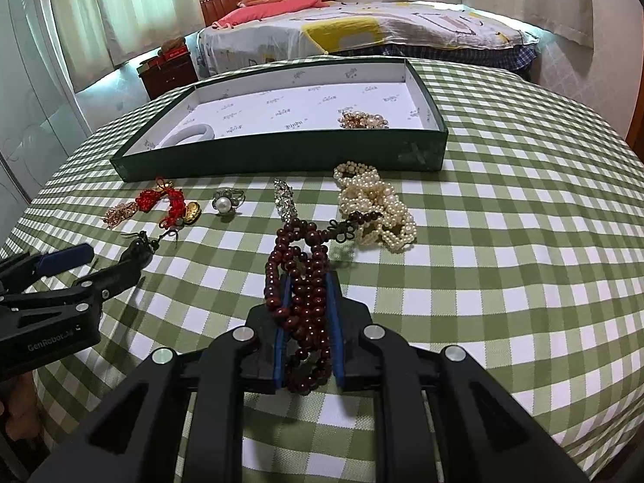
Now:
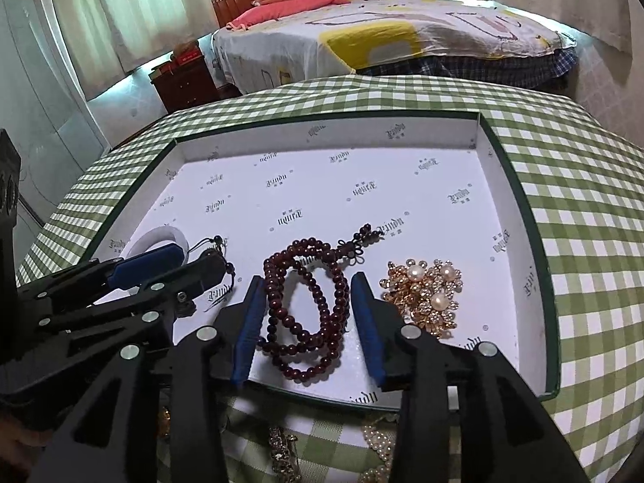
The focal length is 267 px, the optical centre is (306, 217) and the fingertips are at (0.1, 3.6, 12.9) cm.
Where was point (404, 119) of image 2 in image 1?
[356, 64]
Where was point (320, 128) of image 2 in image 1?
[302, 73]
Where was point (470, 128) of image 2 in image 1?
[401, 69]
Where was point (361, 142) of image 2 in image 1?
[328, 81]
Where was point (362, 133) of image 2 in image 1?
[329, 75]
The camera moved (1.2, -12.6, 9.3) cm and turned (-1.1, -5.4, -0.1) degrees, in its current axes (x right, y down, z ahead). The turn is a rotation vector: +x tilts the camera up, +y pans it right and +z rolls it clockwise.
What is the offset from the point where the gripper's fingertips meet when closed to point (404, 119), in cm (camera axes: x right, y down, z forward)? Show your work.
Match in image 1: (356, 64)
Lens distortion: too large to triangulate
Depth by eye ~ 20.5 cm
Right of the camera ~ 8.4 cm
Down from the camera ~ -8.4 cm
Offset = (right, down, depth) - fingertips = (8.4, -8.4, 20.5) - (0.1, 3.6, 12.9) = (8.3, -12.0, 7.6) cm
Between the fingers? no
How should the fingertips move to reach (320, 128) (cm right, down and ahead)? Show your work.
Match in image 1: (302, 73)
Lens distortion: too large to triangulate
Depth by eye ~ 23.5 cm
Right of the camera ~ 1.3 cm
Down from the camera ~ -8.1 cm
Offset = (right, down, depth) - fingertips = (1.3, -8.1, 23.5) - (0.1, 3.6, 12.9) = (1.2, -11.7, 10.6) cm
Between the fingers? no
